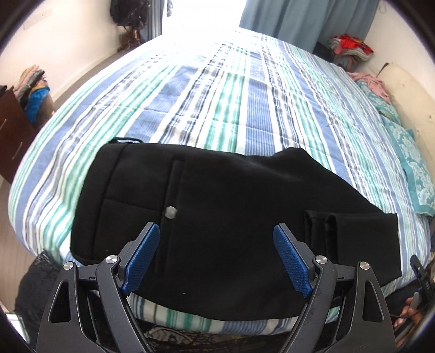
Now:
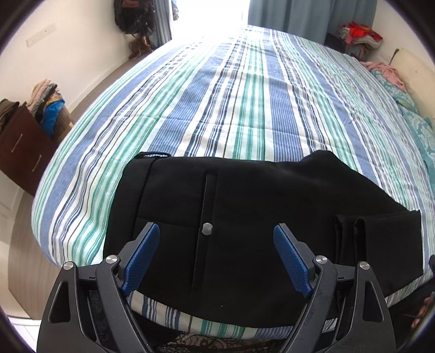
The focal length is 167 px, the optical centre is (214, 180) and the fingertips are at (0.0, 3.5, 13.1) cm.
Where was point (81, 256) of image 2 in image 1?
[52, 239]
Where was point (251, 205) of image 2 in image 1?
[217, 192]
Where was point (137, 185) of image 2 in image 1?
[107, 168]
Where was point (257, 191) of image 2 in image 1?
[223, 179]
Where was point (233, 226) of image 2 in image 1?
[197, 211]
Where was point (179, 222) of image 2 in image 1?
[143, 204]
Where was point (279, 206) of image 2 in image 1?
[246, 196]
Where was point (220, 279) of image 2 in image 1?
[183, 266]
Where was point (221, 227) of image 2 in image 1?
[185, 211]
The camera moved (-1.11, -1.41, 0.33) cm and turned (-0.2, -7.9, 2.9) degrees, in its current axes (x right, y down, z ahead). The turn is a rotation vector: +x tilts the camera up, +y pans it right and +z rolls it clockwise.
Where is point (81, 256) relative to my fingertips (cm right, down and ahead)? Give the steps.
Same point in image 1: (52, 239)
Lens distortion: noticeable, but triangulation still works here
With the camera's turn undone = (52, 239) rotated by (0.2, 7.9, -2.9) degrees = (94, 239)
Disparity in y = 239 − 256 = -17 px
Pixels from centre = 239 − 180 = 59 px
Depth = (focal length × move down − pixels from centre × move ahead) ÷ disparity = (167 × (-1.41) − 59 × 0.33) ÷ (-17) = (-235.47 − 19.47) ÷ (-17) = -254.94 ÷ (-17) = 15.0 cm
Right of the camera ≈ -17.5 cm
Down from the camera ≈ 10.0 cm
Offset = (right, down, depth) − fingertips = (-17.5, 10.0, 15.0) − (0.0, 3.5, 13.1) = (-17.5, 6.5, 1.9) cm
Is that point where the fingertips would close? no
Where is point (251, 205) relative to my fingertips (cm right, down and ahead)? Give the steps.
Same point in image 1: (217, 192)
Lens distortion: small
With the camera's turn undone = (217, 192) rotated by (0.2, 7.9, -2.9) degrees = (241, 191)
Disparity in y = 191 − 205 = -14 px
Pixels from centre = 191 − 180 = 11 px
Depth = (focal length × move down − pixels from centre × move ahead) ÷ disparity = (167 × (-1.41) − 11 × 0.33) ÷ (-14) = (-235.47 − 3.63) ÷ (-14) = -239.1 ÷ (-14) = 17.1 cm
Right of the camera = (x − centre x) × depth ÷ focal length = (251 − 214) × 17.1 ÷ 167 = 3.8 cm
Down from the camera = (y − centre y) × depth ÷ focal length = (205 − 180) × 17.1 ÷ 167 = 2.6 cm
Offset = (right, down, depth) − fingertips = (3.8, 2.6, 17.1) − (0.0, 3.5, 13.1) = (3.8, -0.9, 4.0) cm
Is that point where the fingertips would close? no
